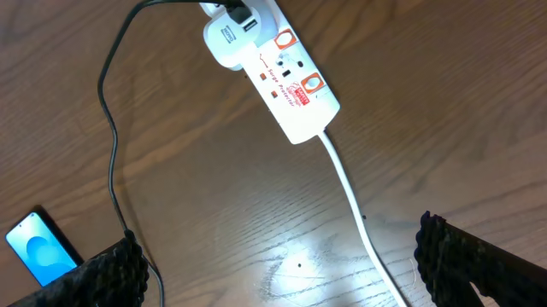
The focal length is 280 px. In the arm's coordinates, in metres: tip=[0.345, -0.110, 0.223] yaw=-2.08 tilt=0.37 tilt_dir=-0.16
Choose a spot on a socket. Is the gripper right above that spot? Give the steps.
Socket: pixel (286, 72)
Where the gripper would land: (298, 166)
Error right in the image ~ -0.012 m
Error up in the image ~ 0.101 m
Image right, in the arm's axes = (cos(yaw), sin(yaw)) = (cos(-2.08), sin(-2.08)) = (-0.487, -0.873)
Image up, in the arm's axes = (-sin(yaw), cos(yaw)) = (0.873, -0.487)
Move = error right * image right + error up * image up = -0.012 * (-0.487, -0.873) + 0.101 * (0.873, -0.487) = (0.094, -0.039) m
Goal = tip + move = (0.345, -0.110) + (0.094, -0.039) = (0.439, -0.149) m
Distance to move = sqrt(0.094**2 + (-0.039)**2) = 0.102 m
Lined up (within 0.02 m)? 0.102 >= 0.02, so no
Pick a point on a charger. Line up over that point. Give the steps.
Charger: pixel (226, 41)
Where the gripper would land: (298, 166)
Error right in the image ~ -0.067 m
Error up in the image ~ 0.125 m
Image right, in the arm's axes = (cos(yaw), sin(yaw)) = (cos(-2.08), sin(-2.08)) = (-0.487, -0.873)
Image up, in the arm's axes = (-sin(yaw), cos(yaw)) = (0.873, -0.487)
Move = error right * image right + error up * image up = -0.067 * (-0.487, -0.873) + 0.125 * (0.873, -0.487) = (0.142, -0.002) m
Goal = tip + move = (0.345, -0.110) + (0.142, -0.002) = (0.487, -0.112) m
Distance to move = sqrt(0.142**2 + (-0.002)**2) = 0.142 m
Lined up to begin with (within 0.02 m)? 0.142 >= 0.02, so no
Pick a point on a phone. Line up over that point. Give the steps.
Phone: pixel (38, 247)
Where the gripper would land: (298, 166)
Error right in the image ~ -0.360 m
Error up in the image ~ -0.123 m
Image right, in the arm's axes = (cos(yaw), sin(yaw)) = (cos(-2.08), sin(-2.08)) = (-0.487, -0.873)
Image up, in the arm's axes = (-sin(yaw), cos(yaw)) = (0.873, -0.487)
Move = error right * image right + error up * image up = -0.360 * (-0.487, -0.873) + (-0.123) * (0.873, -0.487) = (0.068, 0.374) m
Goal = tip + move = (0.345, -0.110) + (0.068, 0.374) = (0.413, 0.264) m
Distance to move = sqrt(0.068**2 + 0.374**2) = 0.380 m
Lined up to begin with (within 0.02 m)? 0.380 >= 0.02, so no
